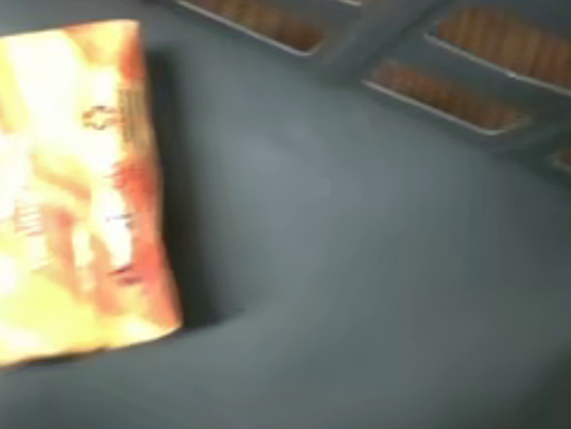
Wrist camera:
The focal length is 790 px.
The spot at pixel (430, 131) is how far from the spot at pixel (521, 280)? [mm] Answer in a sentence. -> A string stretched from the spot at pixel (521, 280) to the spot at pixel (430, 131) would measure 36 millimeters.
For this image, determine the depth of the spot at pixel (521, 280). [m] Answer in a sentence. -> The estimated depth of the spot at pixel (521, 280) from the camera is 0.17 meters.
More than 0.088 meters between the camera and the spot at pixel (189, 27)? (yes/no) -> yes
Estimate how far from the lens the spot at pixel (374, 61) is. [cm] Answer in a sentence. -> The spot at pixel (374, 61) is at a depth of 14 centimeters.
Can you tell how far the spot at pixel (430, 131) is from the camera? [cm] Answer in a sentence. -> Relative to the camera, the spot at pixel (430, 131) sits at a depth of 16 centimeters.
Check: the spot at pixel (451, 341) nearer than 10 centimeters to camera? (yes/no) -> no
